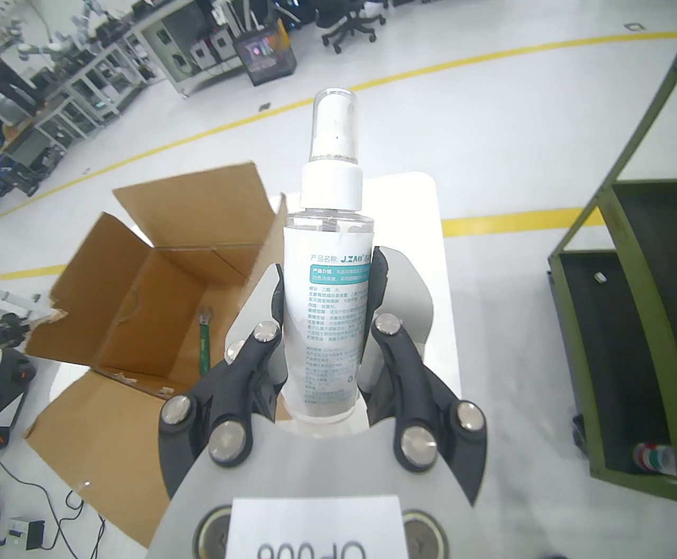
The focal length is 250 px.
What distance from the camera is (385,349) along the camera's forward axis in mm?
81

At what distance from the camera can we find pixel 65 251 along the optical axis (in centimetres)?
226.0

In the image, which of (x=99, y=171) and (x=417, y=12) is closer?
(x=417, y=12)

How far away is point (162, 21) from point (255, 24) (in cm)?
116.0

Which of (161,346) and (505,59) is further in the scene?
(505,59)

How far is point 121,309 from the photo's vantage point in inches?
17.22

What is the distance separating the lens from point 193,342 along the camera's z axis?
1.798ft

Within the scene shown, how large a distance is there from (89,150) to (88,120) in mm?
898

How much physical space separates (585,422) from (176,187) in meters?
1.100

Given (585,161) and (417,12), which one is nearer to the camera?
(585,161)

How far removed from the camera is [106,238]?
0.400 m

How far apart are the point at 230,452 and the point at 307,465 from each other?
0.057 ft

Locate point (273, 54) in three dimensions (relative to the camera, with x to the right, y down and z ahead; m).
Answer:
(-0.507, -2.167, 2.395)

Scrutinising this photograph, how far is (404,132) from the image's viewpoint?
1.554 meters

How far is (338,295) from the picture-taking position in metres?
0.107

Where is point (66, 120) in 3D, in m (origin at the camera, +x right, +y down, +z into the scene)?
(-4.107, -2.455, 3.724)

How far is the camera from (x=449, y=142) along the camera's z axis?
54.93 inches

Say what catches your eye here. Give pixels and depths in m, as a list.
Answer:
- white spray bottle (329, 276): 0.105 m
- box (143, 297): 0.473 m
